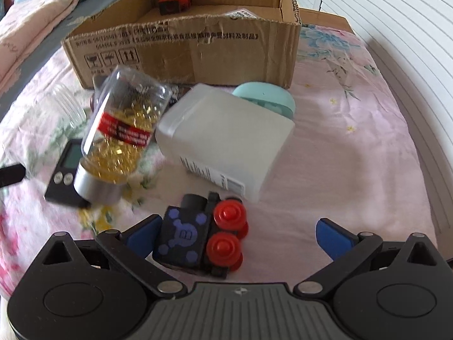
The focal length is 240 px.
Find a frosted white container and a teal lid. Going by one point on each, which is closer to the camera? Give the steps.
Frosted white container: pixel (225, 138), depth ≈ 15.1 cm
Teal lid: pixel (269, 96), depth ≈ 20.2 cm
Compare the depths: 15.1 < 20.2
Answer: frosted white container
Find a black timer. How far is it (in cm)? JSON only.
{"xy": [60, 191], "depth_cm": 15.9}
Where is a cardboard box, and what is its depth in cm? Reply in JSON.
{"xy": [194, 46], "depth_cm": 19.3}
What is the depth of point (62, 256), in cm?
6.8
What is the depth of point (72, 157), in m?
0.180
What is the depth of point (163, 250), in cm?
11.2
